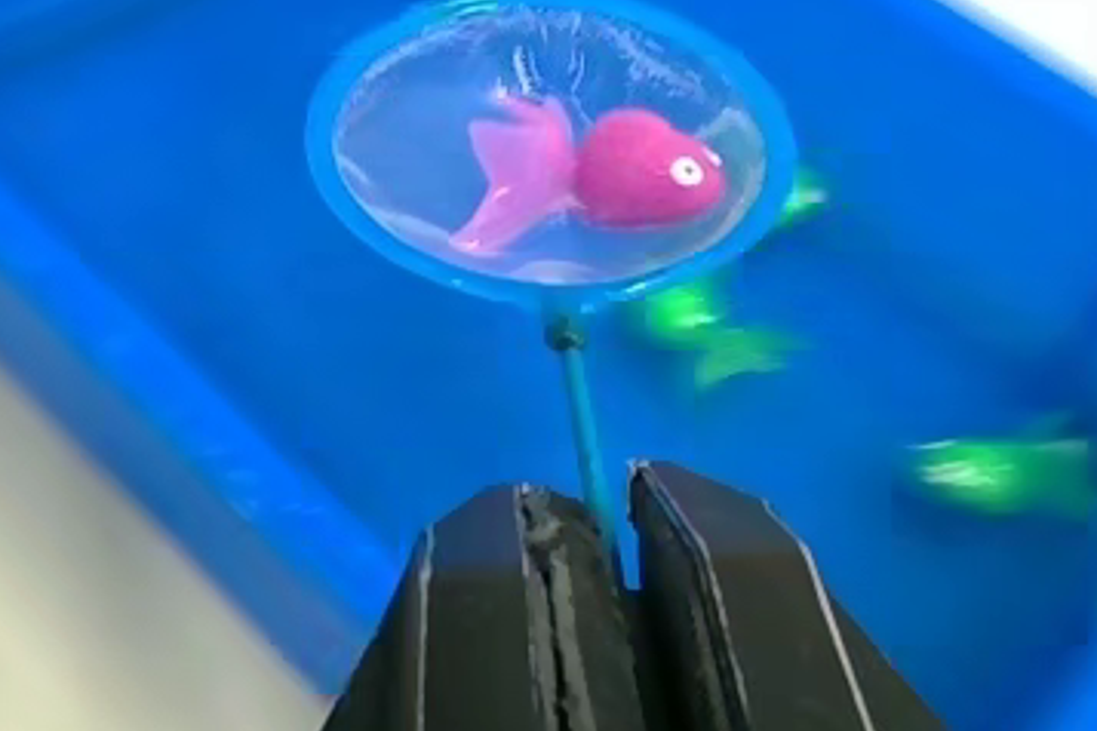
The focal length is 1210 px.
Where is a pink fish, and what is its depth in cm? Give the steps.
Location: (637, 170)
Edges: (487, 176), (723, 176)
Size in pixels = 723 - 487 = 236 px
Physical size ≈ 3.9 cm
Depth = focal length × physical size / size in pixels = 1210 × 3.9 / 236 = 20.0 cm
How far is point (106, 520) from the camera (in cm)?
25.2
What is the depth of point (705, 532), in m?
0.076
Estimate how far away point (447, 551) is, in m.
0.077
